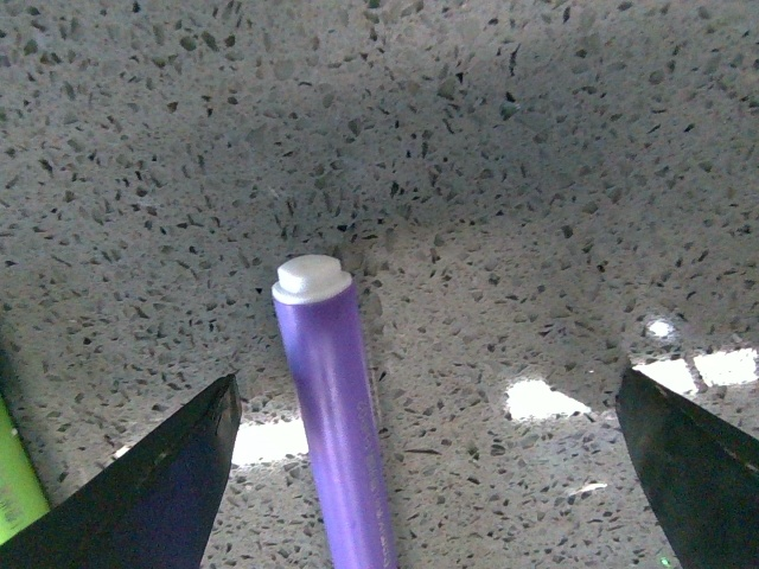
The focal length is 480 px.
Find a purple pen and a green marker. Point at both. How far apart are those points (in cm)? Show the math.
Purple pen: pixel (314, 293), depth ≈ 8.6 cm
Green marker: pixel (21, 498), depth ≈ 11.1 cm
Gap in the image plane ≈ 8.7 cm
Depth gap = 11.1 - 8.6 = 2.5 cm
Straight-line distance = √(gap in the image plane² + depth gap²) = √(8.7² + 2.5²) = 9.1 cm
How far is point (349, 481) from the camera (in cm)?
10.3
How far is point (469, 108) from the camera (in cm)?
8.4
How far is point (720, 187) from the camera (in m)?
0.09
